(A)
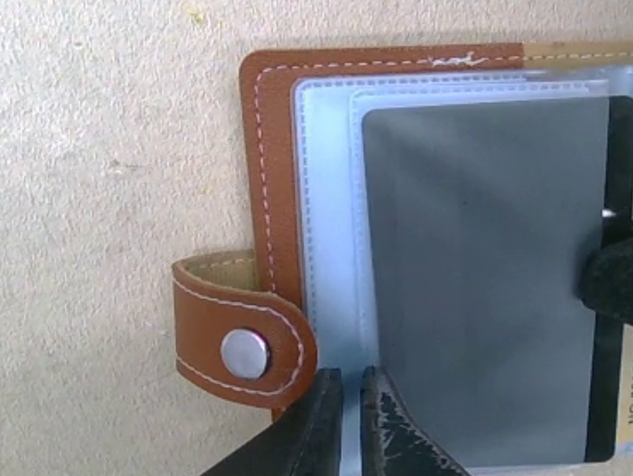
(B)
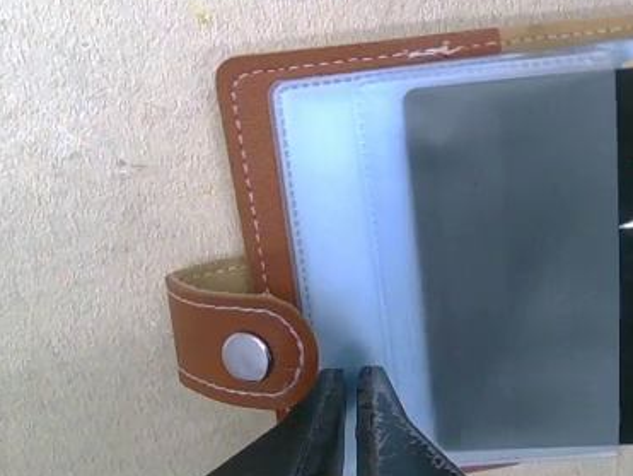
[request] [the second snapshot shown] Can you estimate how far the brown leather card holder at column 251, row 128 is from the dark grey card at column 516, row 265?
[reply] 2.5 in
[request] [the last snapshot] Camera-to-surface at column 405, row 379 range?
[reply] 5.8 in
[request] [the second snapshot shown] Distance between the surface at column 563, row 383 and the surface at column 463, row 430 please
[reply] 1.0 in
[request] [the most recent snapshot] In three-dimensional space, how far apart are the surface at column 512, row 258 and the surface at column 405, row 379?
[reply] 1.4 in
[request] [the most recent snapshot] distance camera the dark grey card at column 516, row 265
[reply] 5.5 in
